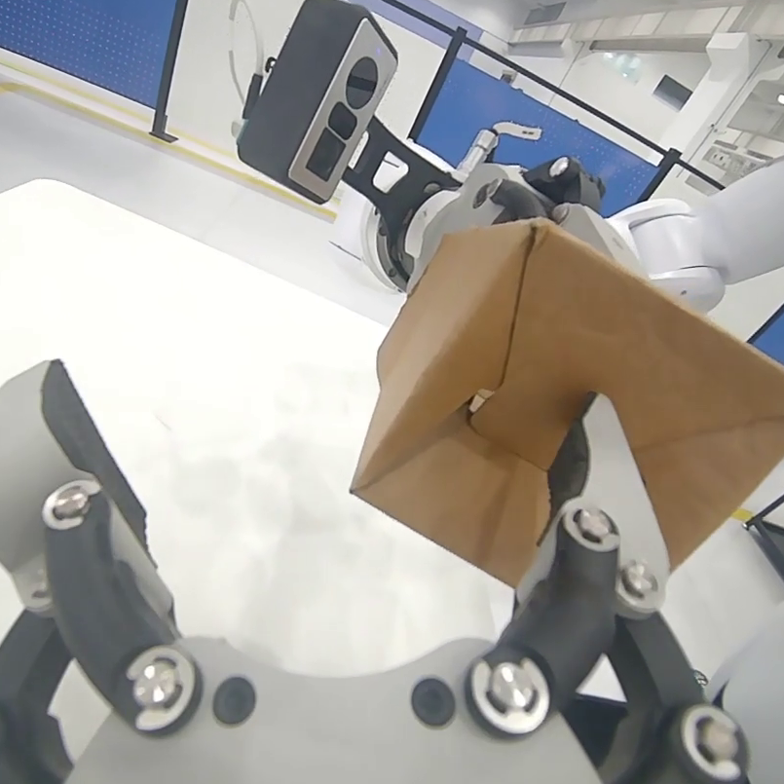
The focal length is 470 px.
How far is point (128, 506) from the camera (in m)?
0.092
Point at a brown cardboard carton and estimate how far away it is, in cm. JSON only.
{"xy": [621, 338], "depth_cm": 10.3}
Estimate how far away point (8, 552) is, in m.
0.077
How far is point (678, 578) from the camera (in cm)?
154.5
